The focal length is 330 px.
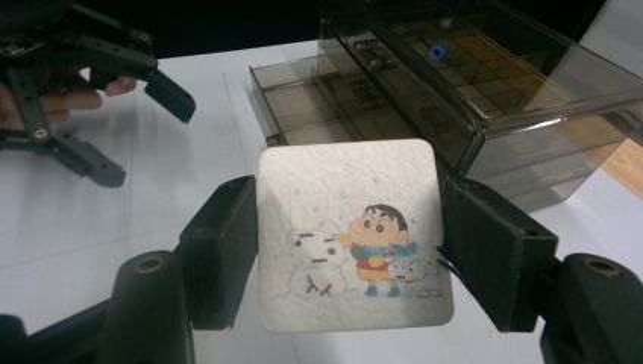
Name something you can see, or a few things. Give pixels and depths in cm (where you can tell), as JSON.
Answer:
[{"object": "white square coaster", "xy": [352, 235]}, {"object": "drawer box", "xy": [493, 84], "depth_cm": 24.4}]

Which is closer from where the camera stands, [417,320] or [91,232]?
[417,320]

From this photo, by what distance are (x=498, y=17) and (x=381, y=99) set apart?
0.130 m

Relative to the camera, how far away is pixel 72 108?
25.4 cm

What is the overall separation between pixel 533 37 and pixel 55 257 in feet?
1.209

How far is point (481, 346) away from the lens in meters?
0.187

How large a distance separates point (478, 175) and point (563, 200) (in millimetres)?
130

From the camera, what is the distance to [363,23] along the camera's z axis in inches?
9.37

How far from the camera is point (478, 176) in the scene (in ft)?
0.577

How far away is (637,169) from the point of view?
0.307 m

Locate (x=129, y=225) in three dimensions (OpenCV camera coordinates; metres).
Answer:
(-0.138, 0.032, 0.237)

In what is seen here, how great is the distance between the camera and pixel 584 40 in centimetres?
131.2

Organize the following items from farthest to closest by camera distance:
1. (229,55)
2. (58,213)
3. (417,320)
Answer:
(229,55), (58,213), (417,320)

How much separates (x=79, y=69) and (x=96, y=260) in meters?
0.152

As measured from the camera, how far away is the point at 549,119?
16.3 cm

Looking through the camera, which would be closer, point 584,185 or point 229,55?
point 584,185

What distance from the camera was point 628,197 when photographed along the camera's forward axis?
263 mm

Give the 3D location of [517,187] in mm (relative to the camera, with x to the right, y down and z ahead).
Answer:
(124, 4, 206)
